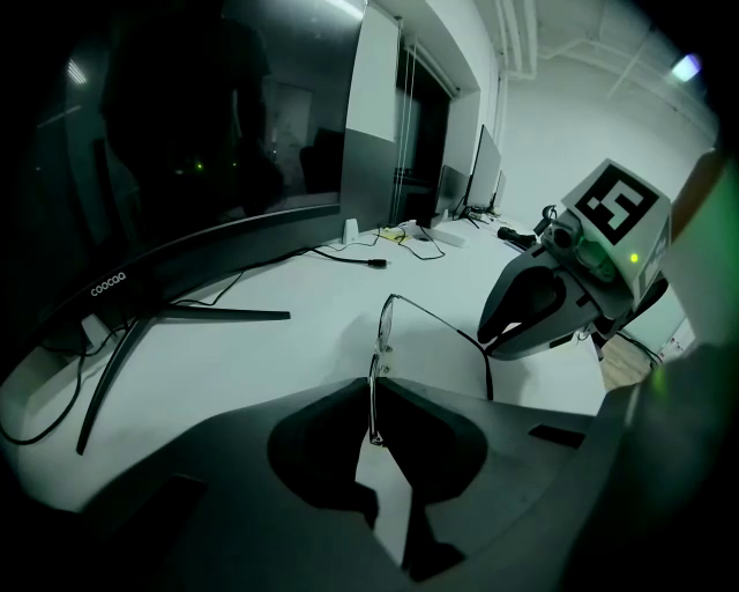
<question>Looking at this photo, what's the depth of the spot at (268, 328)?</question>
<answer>Roughly 0.198 metres from the viewpoint.</answer>
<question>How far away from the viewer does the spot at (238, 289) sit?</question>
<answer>Depth: 0.250 metres.</answer>
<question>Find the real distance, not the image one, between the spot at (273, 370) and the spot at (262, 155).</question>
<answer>~0.235 metres</answer>
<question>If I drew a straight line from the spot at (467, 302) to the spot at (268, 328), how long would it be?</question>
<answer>0.303 metres</answer>
